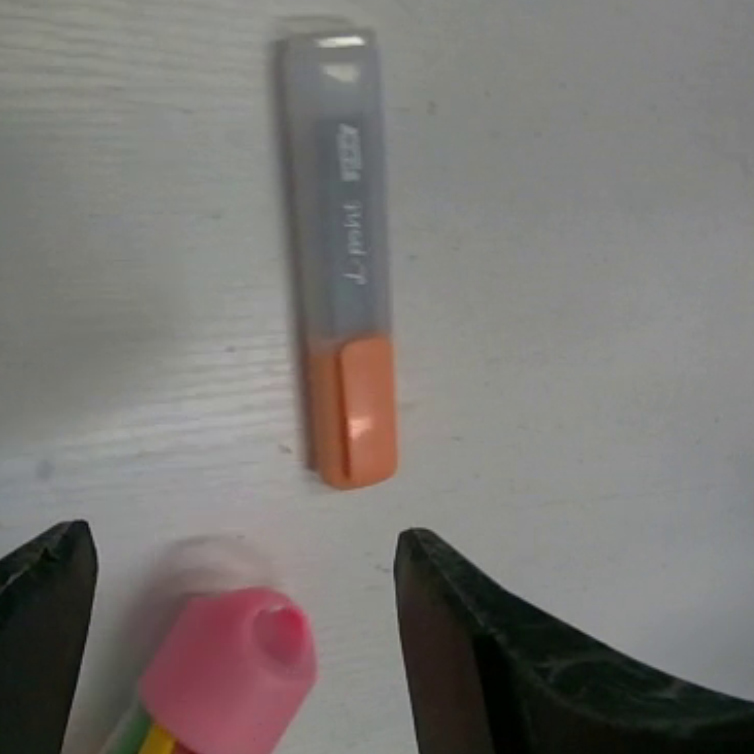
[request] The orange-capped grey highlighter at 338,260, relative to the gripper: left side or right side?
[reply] right
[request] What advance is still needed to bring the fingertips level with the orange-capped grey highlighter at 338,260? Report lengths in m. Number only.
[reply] 0.085
